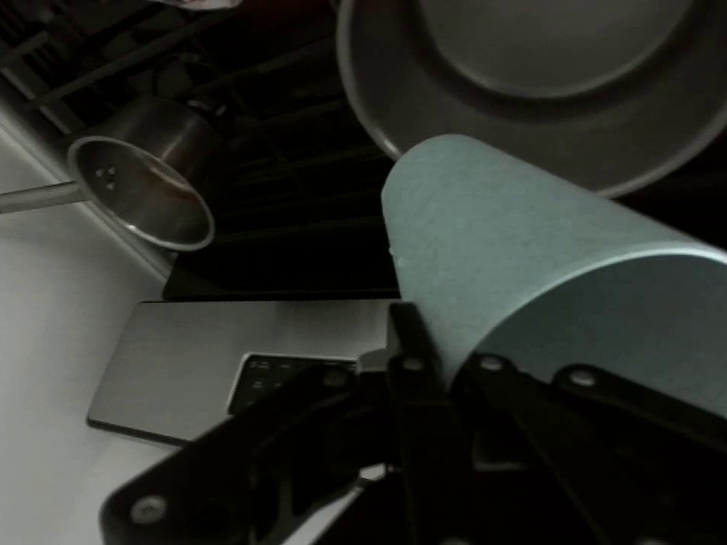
Where along the depth axis is the blue cup at (560, 219), counting from the camera, in cm? Just the number. Answer: 14.6
Next, the distance between the point at (185, 396) and the blue cup at (560, 219). (in cm) Just the number. Answer: 51.2
How far from the camera would you say the point at (566, 109) is, in cm? Just the number. Answer: 37.6
Does the camera see the point at (481, 213) at a greater distance than the point at (598, 116)? Return a boolean. Answer: False
